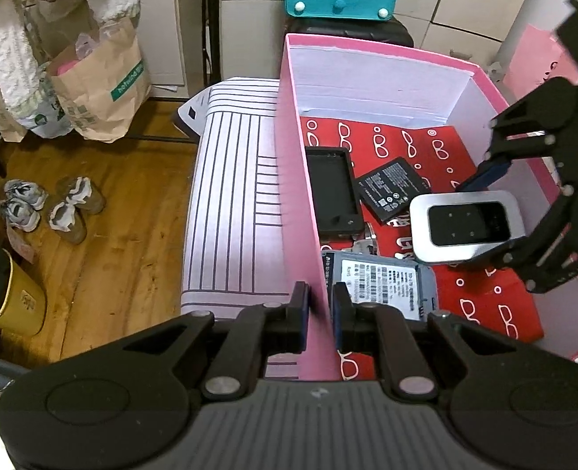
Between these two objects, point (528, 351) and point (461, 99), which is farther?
point (461, 99)

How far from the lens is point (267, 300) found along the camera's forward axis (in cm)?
24.5

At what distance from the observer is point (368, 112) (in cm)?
33.0

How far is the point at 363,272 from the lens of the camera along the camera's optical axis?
0.24 metres

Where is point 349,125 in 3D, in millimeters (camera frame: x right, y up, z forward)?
(62, 114, 326)

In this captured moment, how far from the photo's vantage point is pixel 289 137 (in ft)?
0.73

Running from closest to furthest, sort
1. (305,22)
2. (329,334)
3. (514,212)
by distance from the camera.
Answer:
(329,334), (514,212), (305,22)

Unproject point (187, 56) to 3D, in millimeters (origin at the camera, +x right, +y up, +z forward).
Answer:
(-399, 663, 1083)

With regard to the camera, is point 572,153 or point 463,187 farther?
point 463,187

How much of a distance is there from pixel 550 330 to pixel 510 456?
241mm

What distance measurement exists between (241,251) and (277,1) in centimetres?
90.7

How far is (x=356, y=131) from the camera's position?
0.33 meters

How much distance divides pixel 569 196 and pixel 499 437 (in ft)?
0.64

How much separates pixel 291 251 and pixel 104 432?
183 millimetres

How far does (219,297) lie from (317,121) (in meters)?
0.20

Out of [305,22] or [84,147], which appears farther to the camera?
[84,147]

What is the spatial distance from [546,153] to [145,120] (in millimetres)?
1326

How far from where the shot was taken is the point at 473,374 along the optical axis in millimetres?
57

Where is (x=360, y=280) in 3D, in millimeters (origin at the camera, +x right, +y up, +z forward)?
(53, -34, 241)

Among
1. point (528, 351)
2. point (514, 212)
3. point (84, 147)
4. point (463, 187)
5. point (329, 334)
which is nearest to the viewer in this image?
point (528, 351)

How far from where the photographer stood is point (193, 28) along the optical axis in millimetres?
1016

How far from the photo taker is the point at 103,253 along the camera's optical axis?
3.048 ft

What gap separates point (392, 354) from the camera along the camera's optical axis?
70mm
